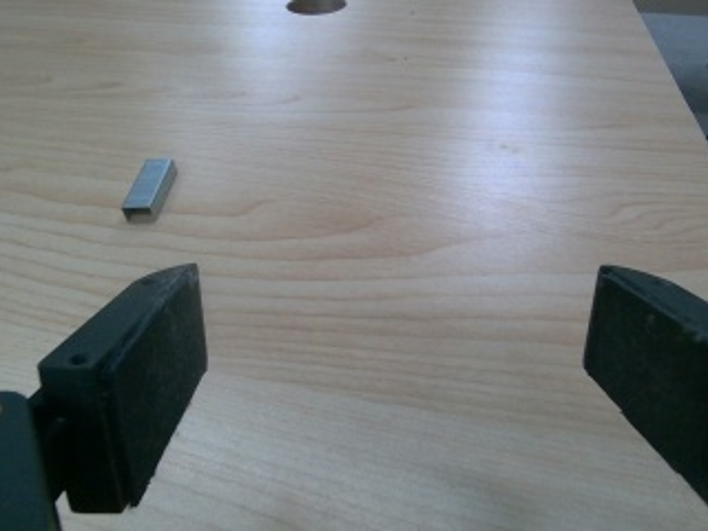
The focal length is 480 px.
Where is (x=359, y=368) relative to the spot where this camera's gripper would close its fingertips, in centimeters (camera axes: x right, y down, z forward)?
(-0.8, 2.6, 3.8)

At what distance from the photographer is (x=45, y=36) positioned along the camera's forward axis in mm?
366

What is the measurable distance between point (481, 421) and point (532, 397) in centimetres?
1.8

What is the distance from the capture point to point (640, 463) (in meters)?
0.13

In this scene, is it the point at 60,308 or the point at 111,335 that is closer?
the point at 111,335

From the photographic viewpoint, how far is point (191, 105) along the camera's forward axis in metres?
0.28

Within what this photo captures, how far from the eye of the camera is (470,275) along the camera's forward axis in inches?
6.98

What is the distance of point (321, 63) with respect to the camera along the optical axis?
0.32 metres

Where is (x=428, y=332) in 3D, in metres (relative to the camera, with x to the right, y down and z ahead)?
(0.025, 0.022, 0.159)

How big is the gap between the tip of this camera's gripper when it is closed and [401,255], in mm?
75

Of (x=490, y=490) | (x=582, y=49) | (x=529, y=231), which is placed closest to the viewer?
(x=490, y=490)

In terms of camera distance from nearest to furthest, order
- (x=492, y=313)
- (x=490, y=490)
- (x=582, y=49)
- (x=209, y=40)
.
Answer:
1. (x=490, y=490)
2. (x=492, y=313)
3. (x=582, y=49)
4. (x=209, y=40)

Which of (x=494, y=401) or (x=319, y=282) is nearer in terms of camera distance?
(x=494, y=401)

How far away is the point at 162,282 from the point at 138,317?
0.047 ft

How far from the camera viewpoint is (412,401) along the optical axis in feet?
0.47

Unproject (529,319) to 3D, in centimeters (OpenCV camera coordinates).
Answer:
(6.0, 1.8, 16.2)

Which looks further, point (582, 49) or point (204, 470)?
point (582, 49)

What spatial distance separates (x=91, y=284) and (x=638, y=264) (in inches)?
8.08

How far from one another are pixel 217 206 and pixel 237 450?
11.3cm

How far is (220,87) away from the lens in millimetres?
294

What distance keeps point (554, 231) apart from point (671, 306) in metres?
0.12

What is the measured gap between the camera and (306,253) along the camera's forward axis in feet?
0.62

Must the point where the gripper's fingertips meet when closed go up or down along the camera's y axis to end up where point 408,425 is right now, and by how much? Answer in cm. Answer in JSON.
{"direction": "down", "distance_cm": 3.9}

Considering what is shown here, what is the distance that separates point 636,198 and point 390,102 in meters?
0.14

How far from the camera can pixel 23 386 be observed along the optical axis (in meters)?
0.15

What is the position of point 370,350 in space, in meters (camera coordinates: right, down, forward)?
(0.005, 0.027, 0.155)

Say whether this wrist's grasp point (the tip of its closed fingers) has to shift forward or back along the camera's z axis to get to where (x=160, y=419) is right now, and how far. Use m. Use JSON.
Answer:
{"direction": "back", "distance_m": 0.036}
